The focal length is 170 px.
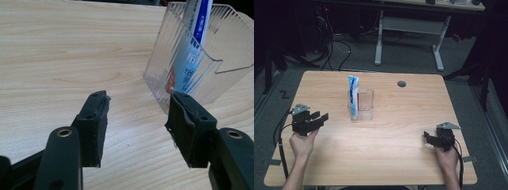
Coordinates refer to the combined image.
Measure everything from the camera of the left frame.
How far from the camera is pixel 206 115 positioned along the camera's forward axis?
0.077m

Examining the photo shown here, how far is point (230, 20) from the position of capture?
0.241 metres

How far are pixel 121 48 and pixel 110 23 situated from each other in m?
0.083

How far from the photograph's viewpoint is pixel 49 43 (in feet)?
0.906

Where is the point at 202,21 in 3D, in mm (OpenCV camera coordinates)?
(78, -76, 179)

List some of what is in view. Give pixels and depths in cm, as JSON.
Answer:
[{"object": "tube", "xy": [196, 23], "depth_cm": 18.1}, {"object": "holder", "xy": [207, 59], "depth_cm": 16.4}]

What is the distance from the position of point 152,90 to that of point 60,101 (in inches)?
5.18

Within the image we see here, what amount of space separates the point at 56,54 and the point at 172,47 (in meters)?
0.174

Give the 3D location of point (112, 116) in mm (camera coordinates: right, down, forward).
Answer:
(-19, 28, 221)

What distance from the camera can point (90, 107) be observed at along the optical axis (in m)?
0.083

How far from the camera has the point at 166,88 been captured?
0.231 meters

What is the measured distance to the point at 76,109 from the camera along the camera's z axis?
0.215 meters

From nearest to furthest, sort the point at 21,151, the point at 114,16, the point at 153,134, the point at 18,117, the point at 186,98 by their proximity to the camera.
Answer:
the point at 186,98 → the point at 21,151 → the point at 18,117 → the point at 153,134 → the point at 114,16

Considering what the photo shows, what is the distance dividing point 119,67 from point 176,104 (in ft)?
0.652

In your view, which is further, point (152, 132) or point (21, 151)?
point (152, 132)

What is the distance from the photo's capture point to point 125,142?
20.4cm

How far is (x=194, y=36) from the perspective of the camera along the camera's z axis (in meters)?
0.186

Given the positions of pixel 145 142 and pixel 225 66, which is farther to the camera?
pixel 225 66
